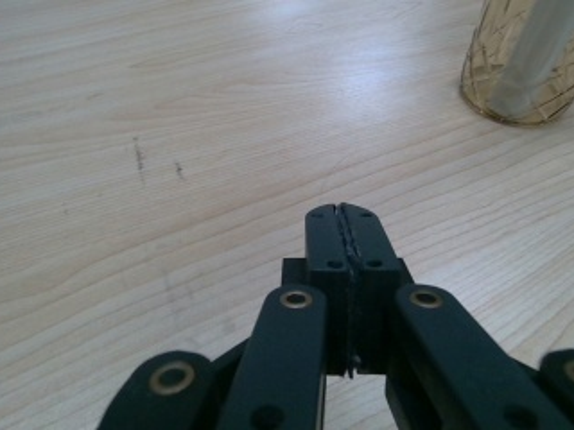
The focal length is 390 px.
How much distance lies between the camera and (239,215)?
207 millimetres

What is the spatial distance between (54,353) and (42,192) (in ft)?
0.32

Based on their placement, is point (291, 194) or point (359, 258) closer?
point (359, 258)

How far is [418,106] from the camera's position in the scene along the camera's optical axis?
257mm

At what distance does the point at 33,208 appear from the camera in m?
0.21

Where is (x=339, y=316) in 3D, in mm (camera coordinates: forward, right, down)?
(80, 11, 21)

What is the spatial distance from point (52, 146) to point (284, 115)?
0.474 ft

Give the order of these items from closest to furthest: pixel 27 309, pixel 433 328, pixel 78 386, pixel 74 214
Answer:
pixel 433 328 < pixel 78 386 < pixel 27 309 < pixel 74 214

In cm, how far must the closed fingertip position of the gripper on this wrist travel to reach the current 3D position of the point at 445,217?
11.5

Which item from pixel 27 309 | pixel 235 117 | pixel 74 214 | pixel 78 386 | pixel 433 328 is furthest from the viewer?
pixel 235 117

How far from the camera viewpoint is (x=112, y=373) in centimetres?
16.1

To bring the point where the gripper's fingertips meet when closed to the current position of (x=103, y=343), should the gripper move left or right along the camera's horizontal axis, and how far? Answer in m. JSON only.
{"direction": "left", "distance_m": 0.092}

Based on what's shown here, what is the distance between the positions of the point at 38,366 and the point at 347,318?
0.488 ft

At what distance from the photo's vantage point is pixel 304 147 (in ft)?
0.77

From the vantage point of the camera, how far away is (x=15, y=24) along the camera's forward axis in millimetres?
331

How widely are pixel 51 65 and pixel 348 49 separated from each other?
0.737ft

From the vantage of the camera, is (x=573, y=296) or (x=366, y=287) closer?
(x=366, y=287)

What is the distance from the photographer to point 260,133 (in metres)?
0.24

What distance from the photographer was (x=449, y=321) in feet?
0.21

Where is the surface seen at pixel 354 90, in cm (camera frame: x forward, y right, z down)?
(26.8, 4.7, -8.6)

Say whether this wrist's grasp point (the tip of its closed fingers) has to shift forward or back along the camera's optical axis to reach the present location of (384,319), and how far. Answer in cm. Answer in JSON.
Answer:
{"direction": "back", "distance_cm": 3.4}

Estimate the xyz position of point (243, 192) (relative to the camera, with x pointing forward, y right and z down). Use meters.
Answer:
(0.216, -0.024, -0.012)

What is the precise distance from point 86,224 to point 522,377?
20.7 cm

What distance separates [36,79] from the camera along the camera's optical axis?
28.3 cm

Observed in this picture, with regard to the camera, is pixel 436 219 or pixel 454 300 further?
pixel 436 219

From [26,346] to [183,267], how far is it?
0.07 metres

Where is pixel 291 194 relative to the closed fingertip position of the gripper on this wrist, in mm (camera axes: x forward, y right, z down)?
(102, -10, -19)
